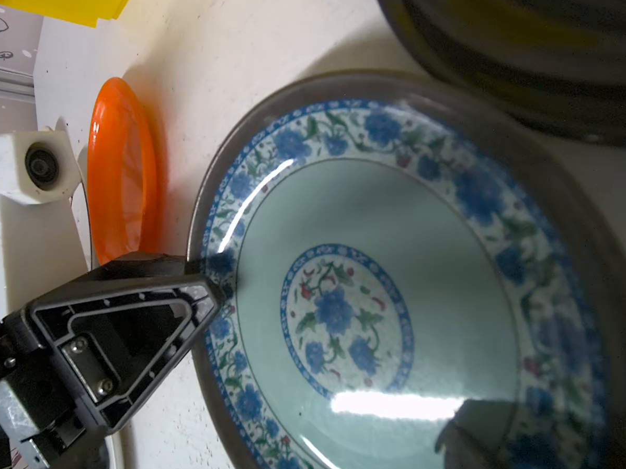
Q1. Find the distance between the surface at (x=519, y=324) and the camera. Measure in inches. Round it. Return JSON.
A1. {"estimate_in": 4}

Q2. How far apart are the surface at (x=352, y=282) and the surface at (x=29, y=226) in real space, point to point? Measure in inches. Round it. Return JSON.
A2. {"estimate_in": 6}

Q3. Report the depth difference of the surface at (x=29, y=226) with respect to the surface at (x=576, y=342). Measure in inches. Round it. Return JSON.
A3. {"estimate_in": 3}

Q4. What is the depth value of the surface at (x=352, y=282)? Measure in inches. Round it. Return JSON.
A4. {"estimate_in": 5}

